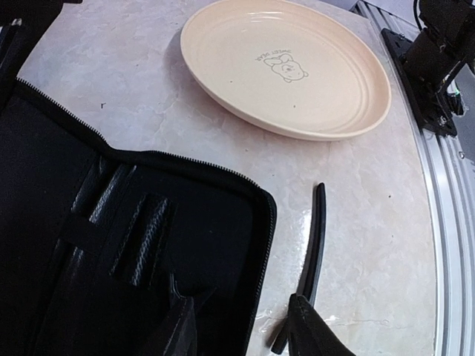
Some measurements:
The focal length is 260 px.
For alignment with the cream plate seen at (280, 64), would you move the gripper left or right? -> right
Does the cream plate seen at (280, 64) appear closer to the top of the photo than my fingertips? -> yes
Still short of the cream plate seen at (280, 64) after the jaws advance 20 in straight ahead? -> no
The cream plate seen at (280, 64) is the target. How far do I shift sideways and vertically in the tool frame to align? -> right 1.6 in, up 3.2 in
